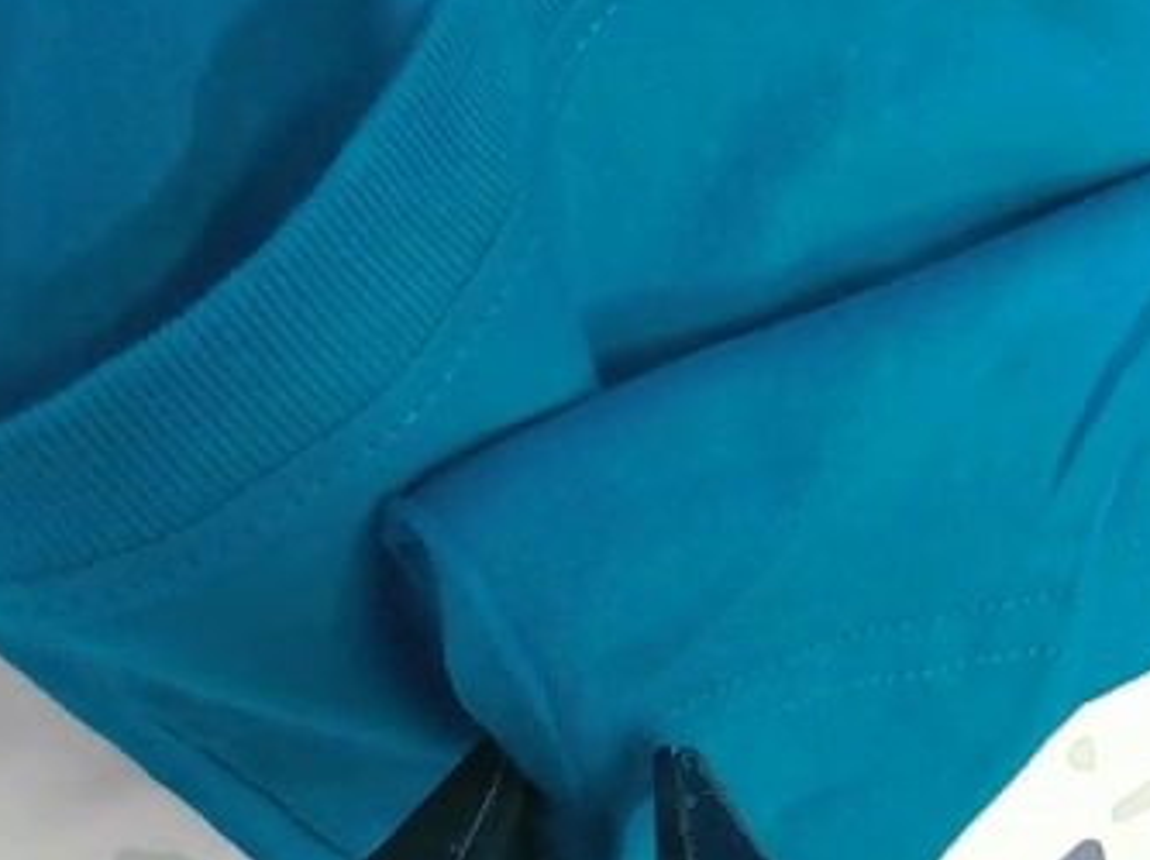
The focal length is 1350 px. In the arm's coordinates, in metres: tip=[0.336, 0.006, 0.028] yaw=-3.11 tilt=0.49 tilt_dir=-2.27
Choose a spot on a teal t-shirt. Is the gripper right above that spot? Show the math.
Teal t-shirt: at (593, 239)
Spot straight below the gripper: (592, 765)
Error right in the image ~ 0.007 m
Error up in the image ~ 0.053 m
Image right, in the arm's axes = (cos(yaw), sin(yaw)) = (cos(-3.11), sin(-3.11)) = (-1.000, -0.032)
Image up, in the arm's axes = (-sin(yaw), cos(yaw)) = (0.032, -1.000)
Move = error right * image right + error up * image up = 0.007 * (-1.000, -0.032) + 0.053 * (0.032, -1.000) = (-0.005, -0.053) m
Target = tip + move = (0.336, 0.006) + (-0.005, -0.053) = (0.331, -0.047) m
Distance to move = sqrt((-0.005)**2 + (-0.053)**2) = 0.053 m
Lined up (within 0.02 m)? 0.053 >= 0.02, so no
